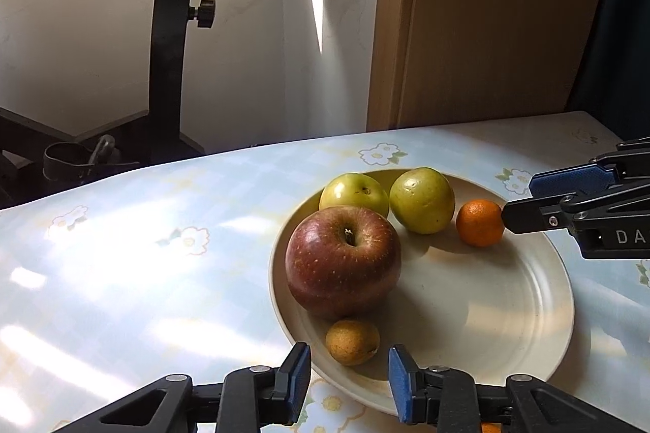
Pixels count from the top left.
Which direction, left or right, in the image should the small orange citrus fruit at (480, 226) be carried to place it onto the red apple at (342, 265)?
Answer:
left
If a person has spotted the green apple at (359, 189), is looking leftward in the picture the right advice for finding the small orange citrus fruit at (480, 226)?
Answer:
no
Relative to the beige plate at (491, 313), is steering to the left a move away from or toward it?
Answer:
away from
